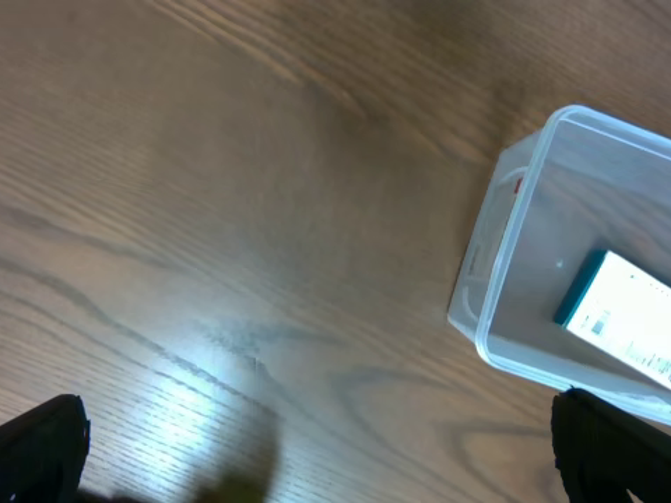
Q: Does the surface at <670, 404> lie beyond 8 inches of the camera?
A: yes
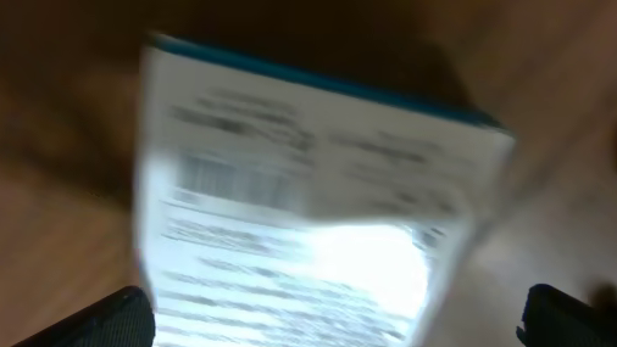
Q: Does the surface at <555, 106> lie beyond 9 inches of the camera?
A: no
